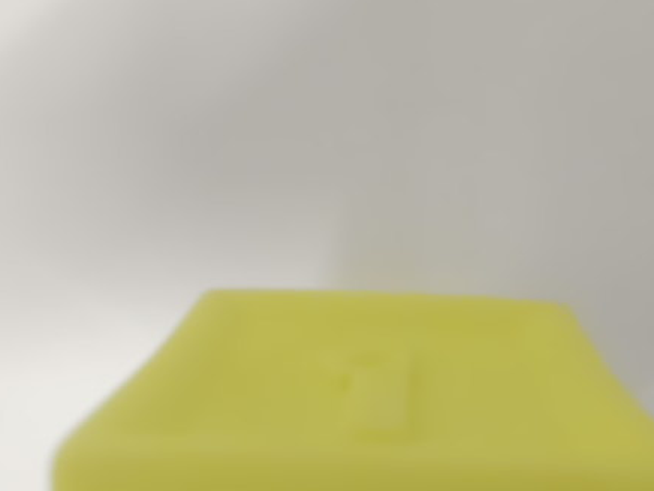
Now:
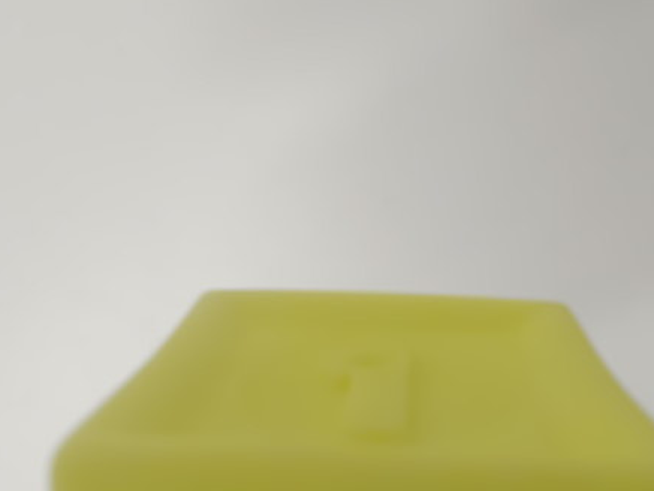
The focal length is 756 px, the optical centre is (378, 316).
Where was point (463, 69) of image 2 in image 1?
[562, 41]
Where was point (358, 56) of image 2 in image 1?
[304, 8]
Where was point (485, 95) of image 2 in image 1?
[615, 103]
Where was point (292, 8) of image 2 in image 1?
out of view
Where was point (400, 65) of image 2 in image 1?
[407, 30]
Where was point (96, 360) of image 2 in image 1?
out of view
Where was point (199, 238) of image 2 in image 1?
out of view
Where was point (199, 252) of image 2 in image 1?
out of view
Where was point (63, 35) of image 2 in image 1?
out of view
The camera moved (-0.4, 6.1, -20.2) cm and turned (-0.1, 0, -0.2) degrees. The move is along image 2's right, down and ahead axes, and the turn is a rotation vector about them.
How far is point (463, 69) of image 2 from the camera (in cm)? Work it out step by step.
Same point in image 1: (562, 41)
Lens distortion: small
With the camera's turn undone = (562, 41) rotated by (0.1, 0, 0.2) degrees = (563, 40)
Shift in x = 563 − 463 = 100 px
Pixels from centre = 563 − 378 = 185 px
Depth = (focal length × move right − pixels from centre × move ahead) ÷ shift = (756 × (-0.4) − 185 × (-20.2)) ÷ 100 = (-302.4 − (-3737)) ÷ 100 = 3434.6 ÷ 100 = 34.3 cm
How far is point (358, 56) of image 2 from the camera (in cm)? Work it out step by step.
Same point in image 1: (304, 8)
Lens distortion: small
With the camera's turn undone = (304, 8) rotated by (0.1, 0, 0.2) degrees = (305, 6)
Shift in x = 305 − 358 = -53 px
Pixels from centre = 305 − 378 = -73 px
Depth = (focal length × move right − pixels from centre × move ahead) ÷ shift = (756 × (-0.4) − (-73) × (-20.2)) ÷ (-53) = (-302.4 − 1474.6) ÷ (-53) = -1777 ÷ (-53) = 33.5 cm
